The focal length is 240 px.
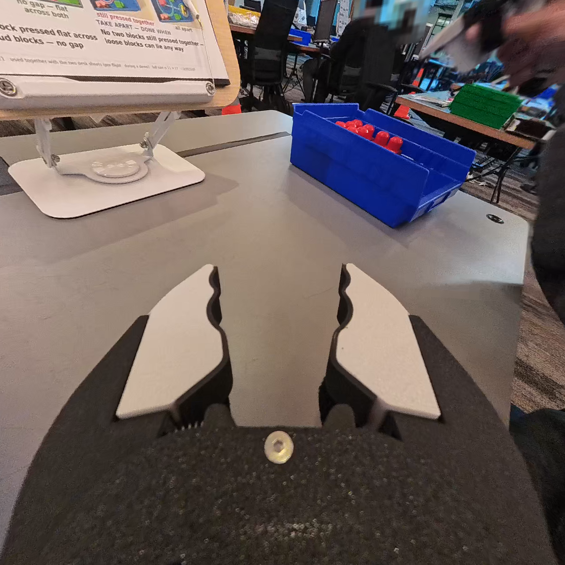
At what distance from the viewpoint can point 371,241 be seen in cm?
36.8

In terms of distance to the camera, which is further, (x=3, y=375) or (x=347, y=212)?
(x=347, y=212)

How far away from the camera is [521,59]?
0.922 ft

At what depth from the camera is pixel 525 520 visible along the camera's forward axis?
0.043 metres

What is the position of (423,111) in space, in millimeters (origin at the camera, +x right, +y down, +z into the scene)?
(814, -987, 1367)

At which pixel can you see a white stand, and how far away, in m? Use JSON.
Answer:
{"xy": [107, 180], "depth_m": 0.340}

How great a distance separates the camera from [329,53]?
2433 millimetres

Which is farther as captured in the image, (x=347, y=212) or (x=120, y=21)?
(x=347, y=212)

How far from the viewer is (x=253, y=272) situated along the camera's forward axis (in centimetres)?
28.4

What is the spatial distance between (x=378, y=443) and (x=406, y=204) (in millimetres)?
390

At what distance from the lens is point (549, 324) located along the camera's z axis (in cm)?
138.0

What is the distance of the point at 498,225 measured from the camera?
1.584ft

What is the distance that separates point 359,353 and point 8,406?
0.779 feet

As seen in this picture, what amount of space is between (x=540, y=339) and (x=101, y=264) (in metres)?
1.930

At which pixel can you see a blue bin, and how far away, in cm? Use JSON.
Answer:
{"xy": [367, 180], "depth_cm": 39.6}

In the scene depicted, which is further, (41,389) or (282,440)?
(41,389)

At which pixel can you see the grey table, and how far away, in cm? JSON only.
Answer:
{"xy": [259, 232], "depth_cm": 33.6}

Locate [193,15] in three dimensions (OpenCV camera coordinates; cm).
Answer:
(-10.5, -31.6, 28.0)

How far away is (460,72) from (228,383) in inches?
18.27

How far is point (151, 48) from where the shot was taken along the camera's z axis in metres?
0.258
